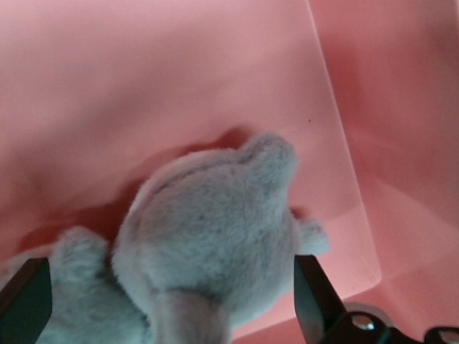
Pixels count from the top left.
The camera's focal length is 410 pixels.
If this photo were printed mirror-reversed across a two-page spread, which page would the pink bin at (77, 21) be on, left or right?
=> Right.
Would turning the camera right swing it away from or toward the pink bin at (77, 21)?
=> Away from.
